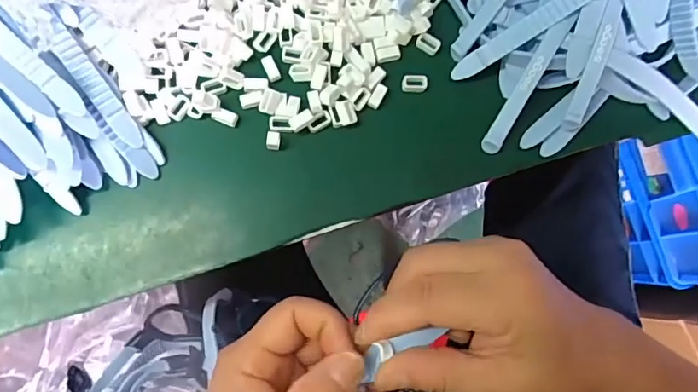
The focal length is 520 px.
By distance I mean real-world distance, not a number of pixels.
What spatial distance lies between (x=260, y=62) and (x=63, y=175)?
0.402 feet

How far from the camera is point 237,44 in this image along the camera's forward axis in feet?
0.986

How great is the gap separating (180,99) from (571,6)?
0.225 metres

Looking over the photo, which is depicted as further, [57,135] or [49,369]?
[49,369]

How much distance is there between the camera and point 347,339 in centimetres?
24.3

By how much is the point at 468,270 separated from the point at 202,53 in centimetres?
19.2

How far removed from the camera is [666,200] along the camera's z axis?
0.803 metres

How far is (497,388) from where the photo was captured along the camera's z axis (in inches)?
8.79

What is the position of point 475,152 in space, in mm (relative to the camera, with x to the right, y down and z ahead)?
(76, -26, 313)

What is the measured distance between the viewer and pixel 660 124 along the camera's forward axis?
0.327 m

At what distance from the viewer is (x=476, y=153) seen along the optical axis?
1.026 ft

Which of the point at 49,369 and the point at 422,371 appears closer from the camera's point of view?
the point at 422,371

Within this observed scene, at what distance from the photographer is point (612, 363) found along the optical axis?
0.232 metres

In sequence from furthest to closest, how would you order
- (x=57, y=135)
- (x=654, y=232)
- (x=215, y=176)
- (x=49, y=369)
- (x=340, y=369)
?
1. (x=654, y=232)
2. (x=49, y=369)
3. (x=215, y=176)
4. (x=57, y=135)
5. (x=340, y=369)

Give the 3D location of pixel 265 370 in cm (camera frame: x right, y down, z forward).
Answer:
(-3.8, 8.0, 23.8)

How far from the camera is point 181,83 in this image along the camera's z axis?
0.299m

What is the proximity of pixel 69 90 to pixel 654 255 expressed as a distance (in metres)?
0.881

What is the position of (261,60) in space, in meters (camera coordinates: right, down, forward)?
(-0.051, -0.079, 0.304)

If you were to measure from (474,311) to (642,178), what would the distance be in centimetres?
75.0

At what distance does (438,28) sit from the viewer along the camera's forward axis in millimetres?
326

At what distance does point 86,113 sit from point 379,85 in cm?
16.0

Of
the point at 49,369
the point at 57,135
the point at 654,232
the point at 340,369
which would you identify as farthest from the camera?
the point at 654,232
